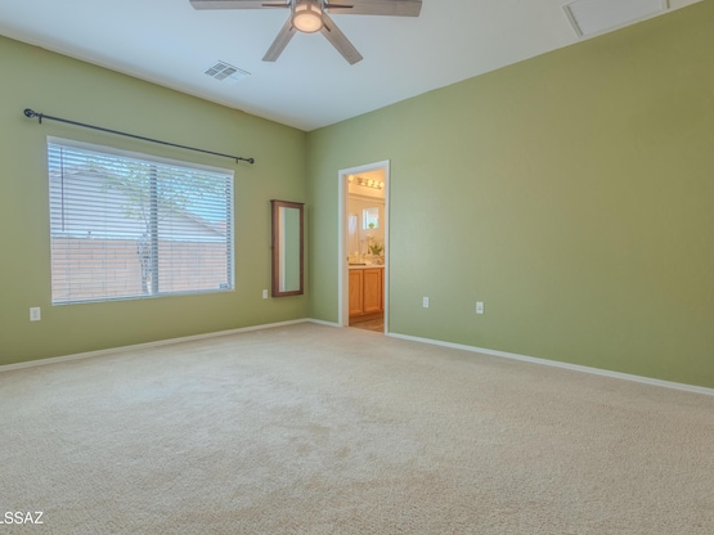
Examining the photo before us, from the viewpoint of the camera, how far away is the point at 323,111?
4.78 m

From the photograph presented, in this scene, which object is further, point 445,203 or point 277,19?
point 445,203

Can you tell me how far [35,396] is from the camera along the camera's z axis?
2479mm

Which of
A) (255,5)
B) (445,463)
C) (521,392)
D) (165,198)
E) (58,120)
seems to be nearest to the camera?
(445,463)

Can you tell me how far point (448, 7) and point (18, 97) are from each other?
3683 mm

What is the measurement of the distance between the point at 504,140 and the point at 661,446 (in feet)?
9.21

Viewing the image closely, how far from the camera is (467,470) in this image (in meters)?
1.74

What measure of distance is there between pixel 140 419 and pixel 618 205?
3.90 metres

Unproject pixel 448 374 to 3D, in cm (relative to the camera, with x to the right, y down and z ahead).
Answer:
(78, 92, 314)

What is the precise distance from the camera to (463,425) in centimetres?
221

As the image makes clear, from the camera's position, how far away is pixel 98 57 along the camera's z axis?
133 inches

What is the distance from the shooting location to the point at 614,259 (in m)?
3.13

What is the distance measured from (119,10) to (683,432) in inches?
188

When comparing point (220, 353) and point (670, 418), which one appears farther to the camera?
point (220, 353)

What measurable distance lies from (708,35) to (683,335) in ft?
7.24

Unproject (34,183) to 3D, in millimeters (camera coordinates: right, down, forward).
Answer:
(-2902, -756, 3155)

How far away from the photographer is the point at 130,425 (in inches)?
83.0

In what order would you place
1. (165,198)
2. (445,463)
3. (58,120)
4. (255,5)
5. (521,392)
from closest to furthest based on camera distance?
(445,463), (255,5), (521,392), (58,120), (165,198)

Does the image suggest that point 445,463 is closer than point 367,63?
Yes

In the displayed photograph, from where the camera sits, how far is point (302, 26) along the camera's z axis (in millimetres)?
2246

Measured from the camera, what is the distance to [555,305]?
3.43m

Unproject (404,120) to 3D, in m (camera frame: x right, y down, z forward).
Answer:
(0.57, -1.79, 4.46)

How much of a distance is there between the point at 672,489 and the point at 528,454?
560 mm
